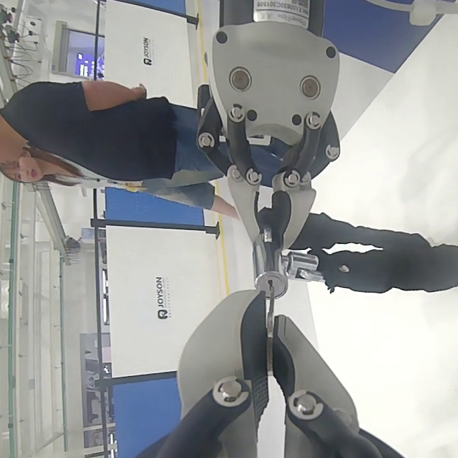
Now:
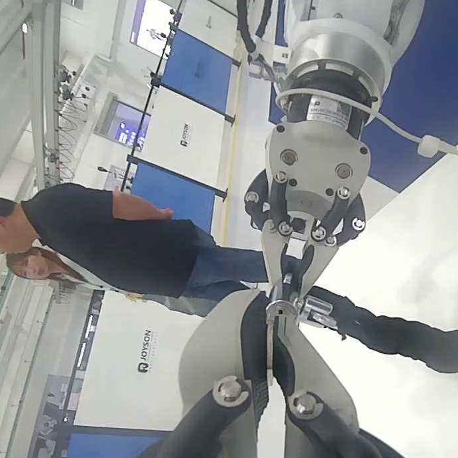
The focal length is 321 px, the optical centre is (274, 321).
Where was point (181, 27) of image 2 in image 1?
out of view
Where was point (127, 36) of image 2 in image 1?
out of view
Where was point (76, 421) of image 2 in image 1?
[114, 373]
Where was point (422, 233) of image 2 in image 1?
[421, 119]
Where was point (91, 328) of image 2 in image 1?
[106, 283]
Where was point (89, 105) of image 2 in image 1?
[39, 41]
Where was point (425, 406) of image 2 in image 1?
[437, 322]
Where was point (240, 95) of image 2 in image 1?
out of view
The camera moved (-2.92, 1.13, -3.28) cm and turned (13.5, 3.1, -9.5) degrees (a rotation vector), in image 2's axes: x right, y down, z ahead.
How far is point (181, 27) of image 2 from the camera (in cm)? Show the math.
Same point in image 1: out of view, so can't triangulate
Depth by eye ≈ 449.9 cm
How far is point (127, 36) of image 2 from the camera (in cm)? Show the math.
Same point in image 1: out of view, so can't triangulate
Depth by eye ≈ 534.2 cm
